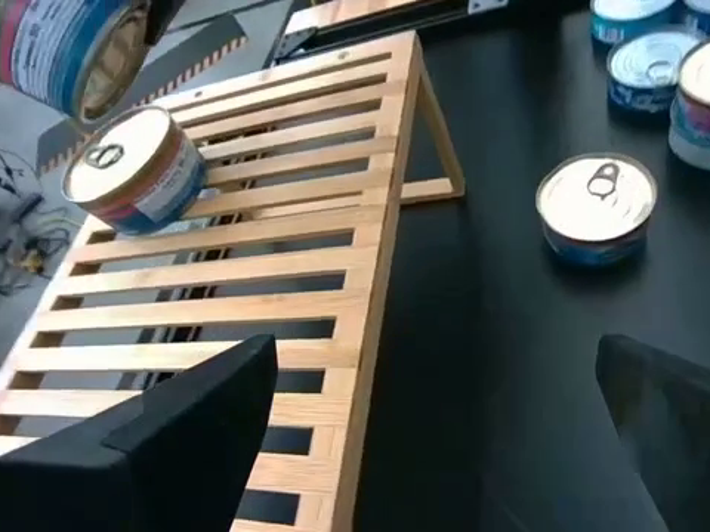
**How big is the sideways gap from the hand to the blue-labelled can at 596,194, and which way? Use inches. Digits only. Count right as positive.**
5.7

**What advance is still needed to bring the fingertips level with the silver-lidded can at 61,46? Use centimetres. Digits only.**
15.5

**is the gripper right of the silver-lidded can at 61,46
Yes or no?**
Yes

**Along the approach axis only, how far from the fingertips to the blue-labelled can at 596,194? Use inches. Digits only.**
10.8

